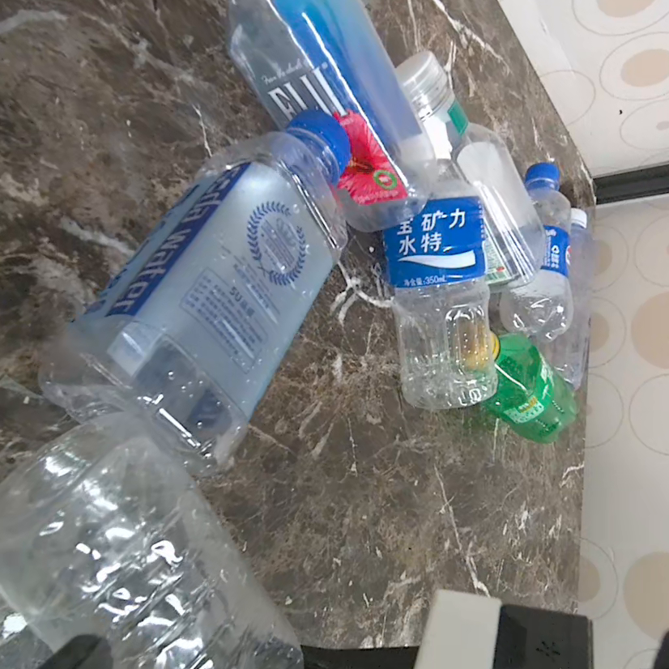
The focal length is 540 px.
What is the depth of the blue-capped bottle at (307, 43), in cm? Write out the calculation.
Actual size ≈ 6.3 cm
Edge pixels: (243, 75), (367, 15)
Size in the image = √((367 - 243)² + (75 - 15)²) = 138 px
Distance = focal length · actual size / size in the image = 540 · 6.3 / 138 = 24.7 cm
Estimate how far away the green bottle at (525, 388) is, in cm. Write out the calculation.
Actual size ≈ 5.4 cm
Edge pixels: (498, 417), (548, 366)
Size in the image = √((548 - 498)² + (417 - 366)²) = 71 px
Distance = focal length · actual size / size in the image = 540 · 5.4 / 71 = 41.1 cm
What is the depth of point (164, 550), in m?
0.157
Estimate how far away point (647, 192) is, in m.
0.799
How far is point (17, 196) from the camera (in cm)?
18.3
